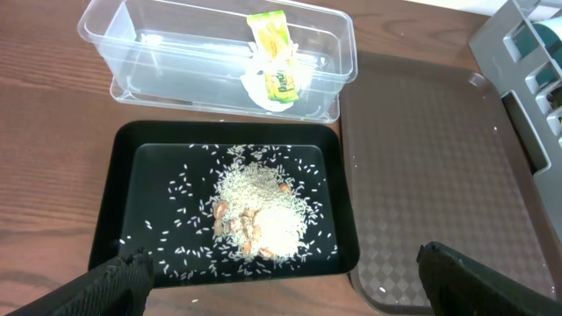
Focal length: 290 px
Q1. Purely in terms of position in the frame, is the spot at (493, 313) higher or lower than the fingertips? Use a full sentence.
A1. The spot at (493, 313) is lower in the frame.

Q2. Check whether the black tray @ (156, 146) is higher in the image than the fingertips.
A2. Yes.

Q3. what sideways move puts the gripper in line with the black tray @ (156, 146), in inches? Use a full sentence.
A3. The lateral move that lines the hand up with the black tray @ (156, 146) is 6.4 in to the left.

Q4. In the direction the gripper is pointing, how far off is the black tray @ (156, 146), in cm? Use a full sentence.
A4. Depth-wise, along the approach, the black tray @ (156, 146) lies in front of the fingers by 26.7 cm.

